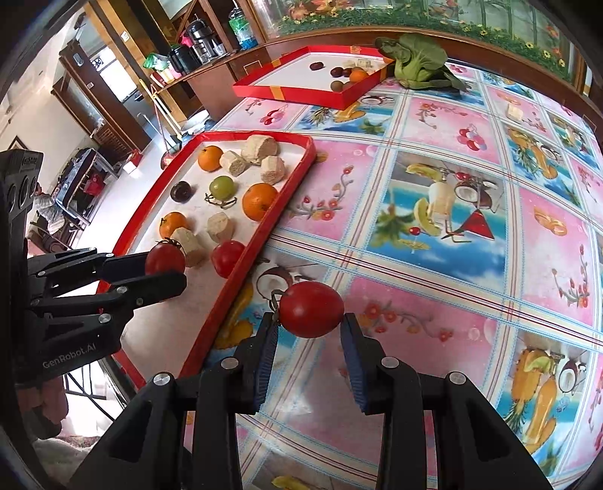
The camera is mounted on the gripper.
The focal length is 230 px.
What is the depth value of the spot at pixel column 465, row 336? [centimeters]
That's 13.2 cm.
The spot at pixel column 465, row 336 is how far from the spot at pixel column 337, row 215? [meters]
Somewhere around 0.148 m.
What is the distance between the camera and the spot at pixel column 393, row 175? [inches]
I'd say 8.2 in.
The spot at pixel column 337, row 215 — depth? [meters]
0.205 m or so.
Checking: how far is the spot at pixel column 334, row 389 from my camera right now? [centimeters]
14.3 cm, roughly.
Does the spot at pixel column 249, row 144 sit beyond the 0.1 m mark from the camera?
Yes.
